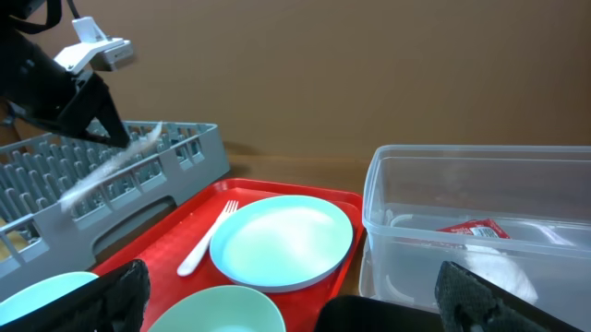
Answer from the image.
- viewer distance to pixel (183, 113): 72.9 centimeters
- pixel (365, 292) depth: 30.7 centimeters
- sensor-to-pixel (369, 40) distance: 51.8 centimeters
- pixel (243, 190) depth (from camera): 55.0 centimeters
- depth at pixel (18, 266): 34.1 centimeters
